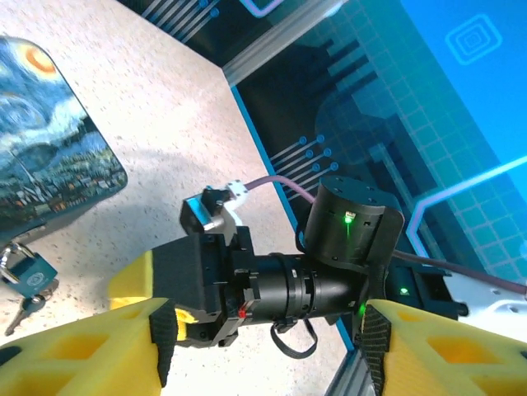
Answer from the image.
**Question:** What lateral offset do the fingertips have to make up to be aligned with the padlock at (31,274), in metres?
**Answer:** Left: 0.158 m

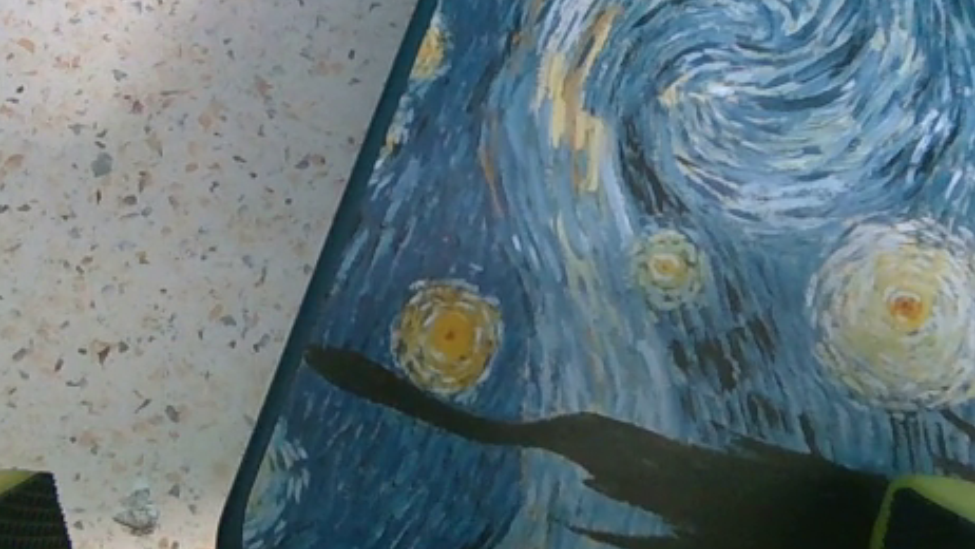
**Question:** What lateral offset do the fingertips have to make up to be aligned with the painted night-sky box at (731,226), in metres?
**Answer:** Right: 0.032 m

